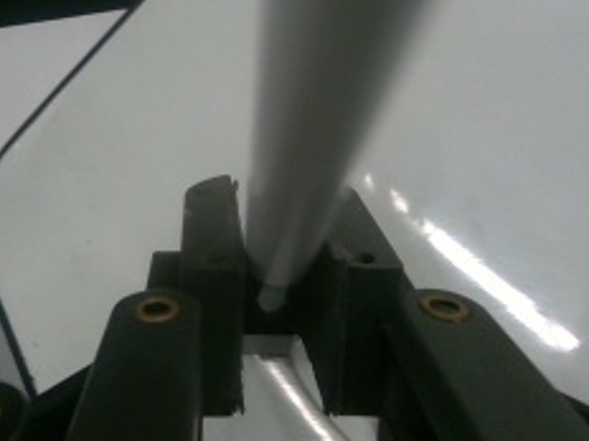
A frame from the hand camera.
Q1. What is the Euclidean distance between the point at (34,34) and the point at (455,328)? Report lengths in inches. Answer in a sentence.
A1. As the crow flies, the point at (34,34) to the point at (455,328) is 14.2 inches.

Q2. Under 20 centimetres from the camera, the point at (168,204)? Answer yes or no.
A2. Yes

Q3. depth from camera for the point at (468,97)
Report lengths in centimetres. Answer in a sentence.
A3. From the lens, the point at (468,97) is about 12.1 centimetres away.

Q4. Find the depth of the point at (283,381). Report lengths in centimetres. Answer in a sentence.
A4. Seen from the camera, the point at (283,381) lies at a depth of 9.4 centimetres.

